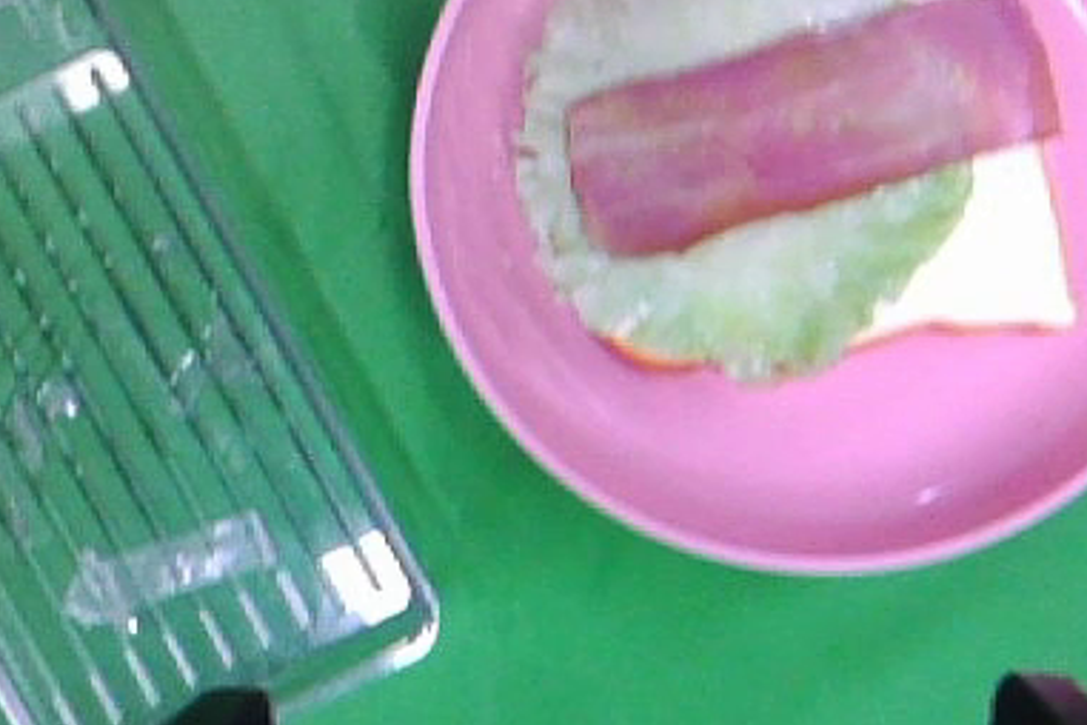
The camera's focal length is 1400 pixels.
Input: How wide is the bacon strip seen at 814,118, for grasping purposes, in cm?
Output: 4.2 cm
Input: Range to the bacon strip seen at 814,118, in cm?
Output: 35.6 cm
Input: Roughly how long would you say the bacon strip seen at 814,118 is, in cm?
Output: 12.5 cm
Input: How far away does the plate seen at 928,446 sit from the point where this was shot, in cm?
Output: 38.3 cm
